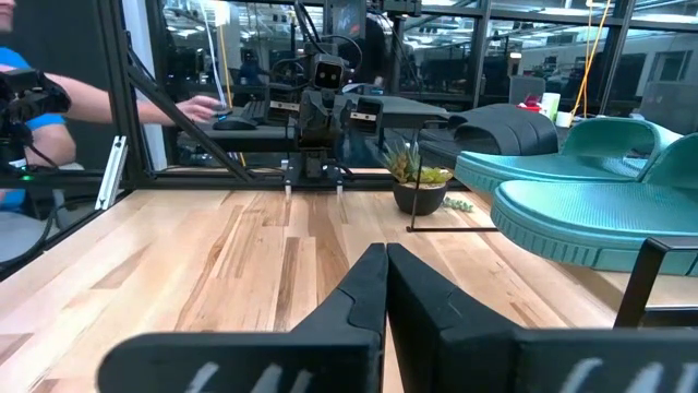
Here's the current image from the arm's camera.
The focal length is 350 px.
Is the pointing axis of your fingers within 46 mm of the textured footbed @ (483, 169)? nope
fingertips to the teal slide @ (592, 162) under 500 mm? yep
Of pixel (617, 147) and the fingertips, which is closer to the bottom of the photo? the fingertips
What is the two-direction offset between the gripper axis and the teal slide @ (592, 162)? 205 mm right, 27 mm down
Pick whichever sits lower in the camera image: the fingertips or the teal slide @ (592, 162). the fingertips
